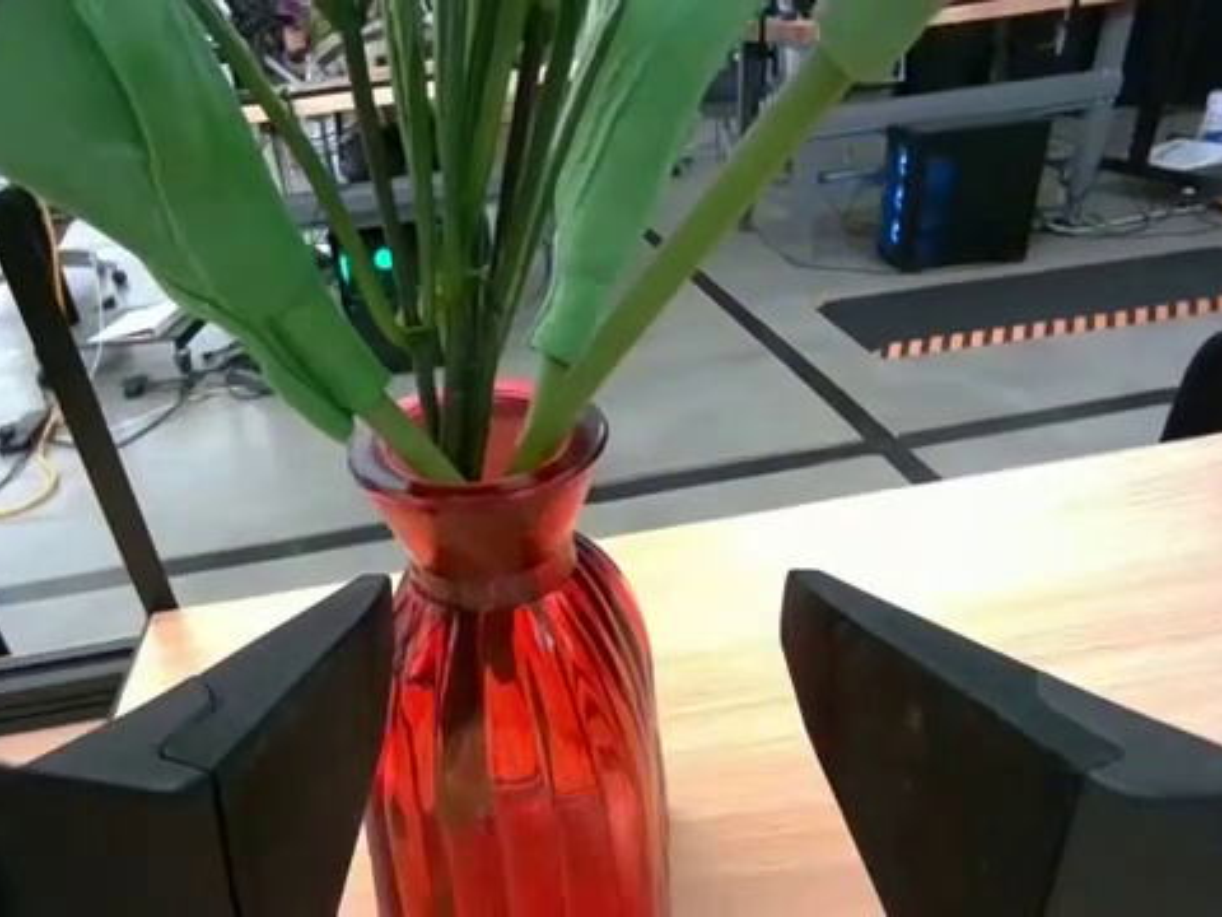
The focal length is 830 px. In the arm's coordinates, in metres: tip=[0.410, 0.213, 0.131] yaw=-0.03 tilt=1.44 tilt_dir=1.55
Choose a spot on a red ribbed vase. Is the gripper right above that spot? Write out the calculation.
Red ribbed vase: pixel (512, 689)
Where the gripper would land: (595, 722)
Error right in the image ≈ -0.012 m
Error up in the image ≈ 0.000 m
Image right, in the arm's axes = (cos(yaw), sin(yaw)) = (cos(-0.03), sin(-0.03)) = (1.000, -0.030)
Image up, in the arm's axes = (-sin(yaw), cos(yaw)) = (0.030, 1.000)
Move = error right × image right + error up × image up = -0.012 × (1.000, -0.030) + 0.000 × (0.030, 1.000) = (-0.012, 0.000) m
New position = tip + move = (0.410, 0.213) + (-0.012, 0.000) = (0.398, 0.213) m
Length of the move = √((-0.012)² + 0.000²) = 0.012 m
Lined up (within 0.02 m)? 0.012 < 0.02, so yes
